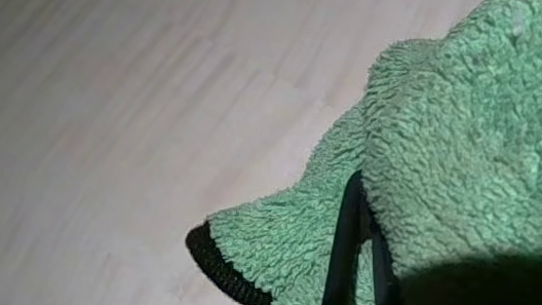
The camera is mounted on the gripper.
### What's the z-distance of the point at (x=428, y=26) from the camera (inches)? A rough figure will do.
It's about 15 inches away.

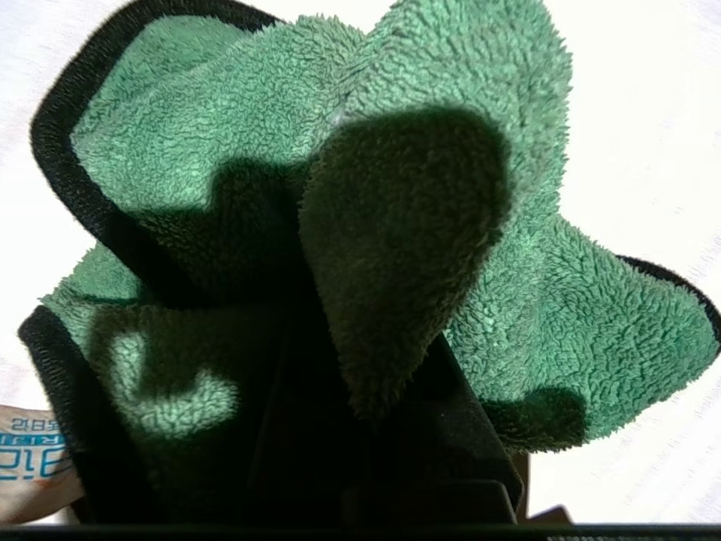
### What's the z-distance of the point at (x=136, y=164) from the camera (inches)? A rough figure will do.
It's about 5 inches away.

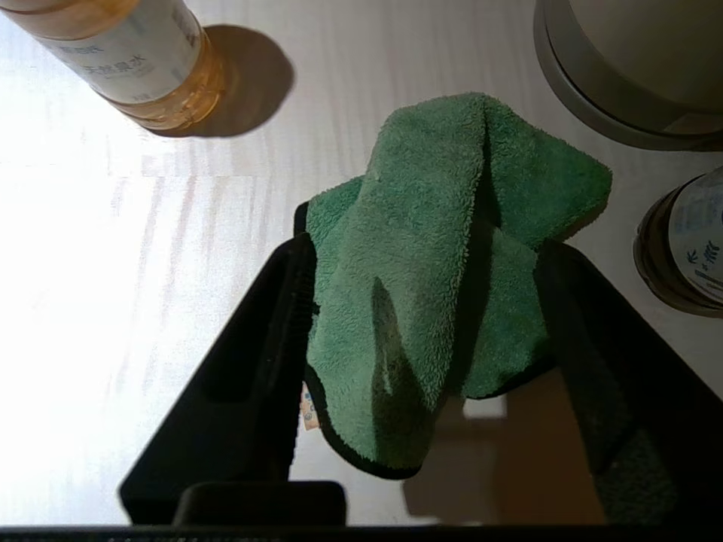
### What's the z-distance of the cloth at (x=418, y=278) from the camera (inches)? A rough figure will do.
It's about 7 inches away.

